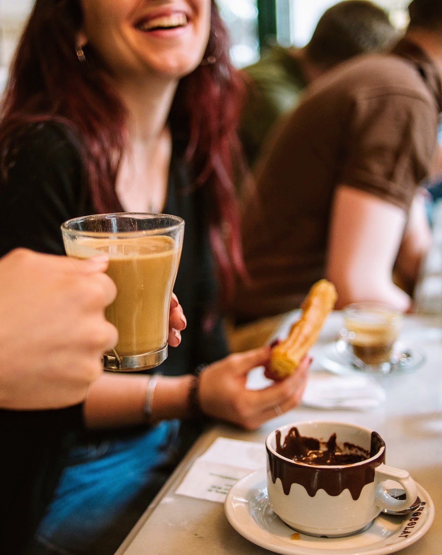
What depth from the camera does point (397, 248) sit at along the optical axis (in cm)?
179

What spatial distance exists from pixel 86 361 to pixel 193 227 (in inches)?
36.1

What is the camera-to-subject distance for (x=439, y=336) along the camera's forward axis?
1.13 meters

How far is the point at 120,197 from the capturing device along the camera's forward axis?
102cm

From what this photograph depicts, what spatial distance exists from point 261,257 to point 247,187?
222mm

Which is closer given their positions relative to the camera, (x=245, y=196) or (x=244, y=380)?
(x=244, y=380)

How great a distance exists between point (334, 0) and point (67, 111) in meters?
3.42

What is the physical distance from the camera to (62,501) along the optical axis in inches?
34.6

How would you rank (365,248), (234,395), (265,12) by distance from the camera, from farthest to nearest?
(265,12) > (365,248) > (234,395)

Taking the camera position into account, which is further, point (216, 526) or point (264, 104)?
point (264, 104)

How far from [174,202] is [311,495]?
0.81 meters

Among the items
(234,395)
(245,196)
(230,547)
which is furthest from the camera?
(245,196)

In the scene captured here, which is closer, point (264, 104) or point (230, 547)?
point (230, 547)

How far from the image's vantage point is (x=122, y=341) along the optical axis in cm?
47

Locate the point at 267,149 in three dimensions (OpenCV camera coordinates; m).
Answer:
(0.15, -0.42, 1.93)

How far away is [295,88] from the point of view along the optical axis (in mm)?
3018

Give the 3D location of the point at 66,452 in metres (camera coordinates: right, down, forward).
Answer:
(-0.24, 0.28, 0.92)

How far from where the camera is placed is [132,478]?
0.93 meters

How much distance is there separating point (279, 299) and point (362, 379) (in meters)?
0.85

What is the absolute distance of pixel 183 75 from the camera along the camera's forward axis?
1076 mm

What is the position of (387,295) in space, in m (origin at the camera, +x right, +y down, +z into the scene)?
(0.41, 0.04, 1.43)

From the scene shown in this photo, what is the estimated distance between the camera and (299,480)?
0.50 meters

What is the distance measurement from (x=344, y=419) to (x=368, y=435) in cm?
23
